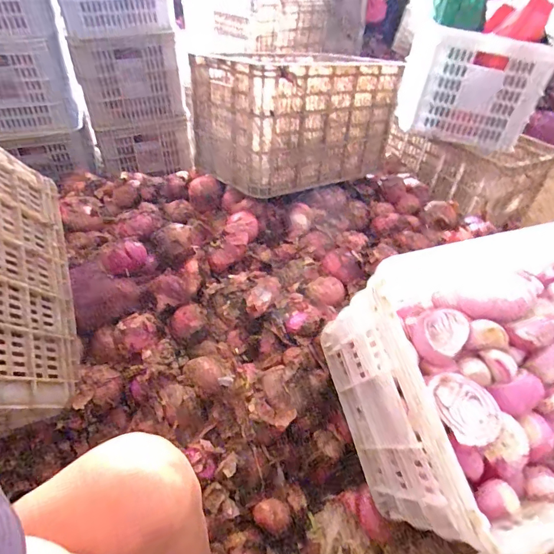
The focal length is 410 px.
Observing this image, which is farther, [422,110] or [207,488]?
[422,110]

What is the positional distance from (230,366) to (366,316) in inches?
12.91

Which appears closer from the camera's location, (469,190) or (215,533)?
(215,533)

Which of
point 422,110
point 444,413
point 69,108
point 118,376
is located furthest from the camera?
point 69,108

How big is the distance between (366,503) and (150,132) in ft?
4.665

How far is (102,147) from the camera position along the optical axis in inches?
62.66

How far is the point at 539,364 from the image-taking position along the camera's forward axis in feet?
1.957

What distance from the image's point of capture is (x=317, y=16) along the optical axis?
7.768 feet

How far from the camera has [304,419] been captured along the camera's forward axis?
0.758m

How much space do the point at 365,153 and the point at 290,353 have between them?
2.197 ft

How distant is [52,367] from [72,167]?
3.495 ft

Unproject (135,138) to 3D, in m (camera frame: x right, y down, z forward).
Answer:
(-0.543, -0.529, 1.580)

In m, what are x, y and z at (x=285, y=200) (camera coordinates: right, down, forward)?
(0.024, -0.209, 1.135)

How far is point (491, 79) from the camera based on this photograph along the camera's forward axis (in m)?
1.174

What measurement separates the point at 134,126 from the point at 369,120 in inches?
35.16

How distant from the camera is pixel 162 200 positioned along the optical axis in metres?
1.217

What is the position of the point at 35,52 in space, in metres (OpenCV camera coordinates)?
(-0.731, -0.677, 1.246)

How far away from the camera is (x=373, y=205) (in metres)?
1.220

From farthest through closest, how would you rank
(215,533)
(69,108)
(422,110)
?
(69,108) > (422,110) > (215,533)

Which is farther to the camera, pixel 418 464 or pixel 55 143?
pixel 55 143

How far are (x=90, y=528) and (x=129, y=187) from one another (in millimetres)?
1008

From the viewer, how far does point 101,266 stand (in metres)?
0.867

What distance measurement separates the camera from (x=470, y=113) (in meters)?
1.233
